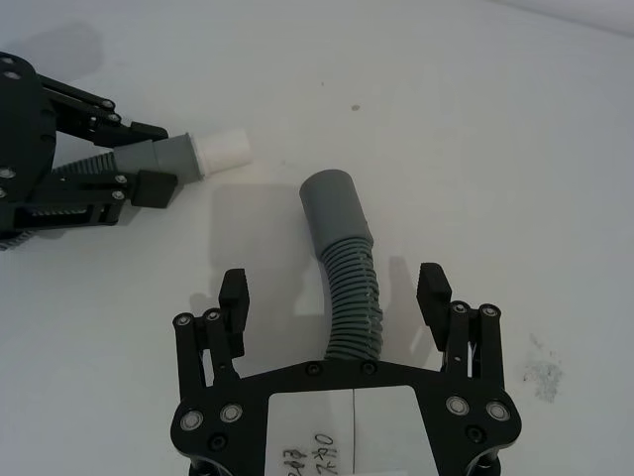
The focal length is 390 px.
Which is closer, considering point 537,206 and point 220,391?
point 220,391

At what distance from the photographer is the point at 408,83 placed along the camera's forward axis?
0.738 feet

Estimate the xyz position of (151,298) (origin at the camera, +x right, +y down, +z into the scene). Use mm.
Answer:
(-75, 27, 174)

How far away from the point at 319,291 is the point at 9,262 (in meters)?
0.147

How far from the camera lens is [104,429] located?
0.152 m

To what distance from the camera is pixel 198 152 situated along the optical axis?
0.183 metres

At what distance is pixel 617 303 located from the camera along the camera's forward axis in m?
0.166

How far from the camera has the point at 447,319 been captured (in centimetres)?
14.9

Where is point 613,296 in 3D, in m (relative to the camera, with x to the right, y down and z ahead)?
(0.128, 0.025, 0.168)

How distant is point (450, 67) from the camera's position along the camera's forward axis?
9.08 inches

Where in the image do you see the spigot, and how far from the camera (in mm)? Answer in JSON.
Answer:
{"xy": [220, 151], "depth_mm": 187}

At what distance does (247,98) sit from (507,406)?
0.195 m

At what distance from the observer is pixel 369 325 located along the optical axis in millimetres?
148

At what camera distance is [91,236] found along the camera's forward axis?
0.610 ft

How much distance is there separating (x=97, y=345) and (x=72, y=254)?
47 millimetres

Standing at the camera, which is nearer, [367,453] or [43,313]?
[367,453]

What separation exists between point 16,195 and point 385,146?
15.8 cm
